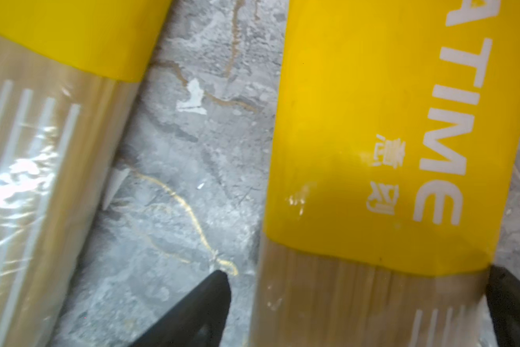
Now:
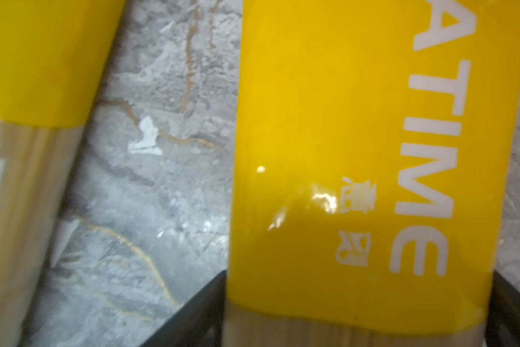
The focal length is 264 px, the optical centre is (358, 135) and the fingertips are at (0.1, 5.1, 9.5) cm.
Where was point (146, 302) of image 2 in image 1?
[185, 246]
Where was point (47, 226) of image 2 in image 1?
[104, 171]
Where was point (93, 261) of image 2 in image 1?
[140, 207]
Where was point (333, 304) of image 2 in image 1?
[359, 246]
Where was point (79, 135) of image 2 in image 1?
[135, 92]
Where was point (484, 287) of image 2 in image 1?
[491, 239]
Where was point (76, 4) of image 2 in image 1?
out of view
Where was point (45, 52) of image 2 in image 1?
[118, 13]
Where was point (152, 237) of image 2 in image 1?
[193, 188]
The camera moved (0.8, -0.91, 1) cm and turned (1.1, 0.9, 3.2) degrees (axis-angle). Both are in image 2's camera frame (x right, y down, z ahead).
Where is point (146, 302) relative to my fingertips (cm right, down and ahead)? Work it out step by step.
Same point in image 1: (185, 246)
Lens distortion: small
Corrected for the turn = (185, 246) rotated by (-1.1, -0.9, -3.2) degrees = (184, 263)
Shift in y = 263 − 302 = -39 px
Pixels from centre = 263 − 135 = 128 px
Depth = (focal length × move down − pixels from centre × move ahead) ÷ shift = (264 × (-0.91) − 128 × 1) ÷ (-39) = (-240.24 − 128) ÷ (-39) = -368.24 ÷ (-39) = 9.4 cm
Right of the camera ≈ -7.6 cm
Down from the camera ≈ 5.6 cm
From the fingertips = (right, down, depth) − fingertips = (-7.6, 5.6, 9.4) − (0.1, 5.1, 9.5) = (-7.7, 0.5, -0.1) cm
Between the fingers? no
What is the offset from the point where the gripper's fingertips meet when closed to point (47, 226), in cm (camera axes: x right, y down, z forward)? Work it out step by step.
Same point in image 1: (104, 171)
Lens distortion: small
Corrected for the turn = (104, 171) rotated by (-1.1, -0.9, -3.2) degrees = (98, 191)
Shift in x = 98 − 47 = 51 px
Pixels from centre = 98 − 358 = -260 px
Depth = (focal length × move right − pixels from centre × move ahead) ÷ shift = (264 × 0.8 − (-260) × 1) ÷ 51 = (211.2 − (-260)) ÷ 51 = 471.2 ÷ 51 = 9.2 cm
Right of the camera ≈ -10.9 cm
Down from the camera ≈ 3.0 cm
From the fingertips = (right, down, depth) − fingertips = (-10.9, 3.0, 9.2) − (0.1, 5.1, 9.5) = (-11.0, -2.1, -0.3) cm
Between the fingers? no
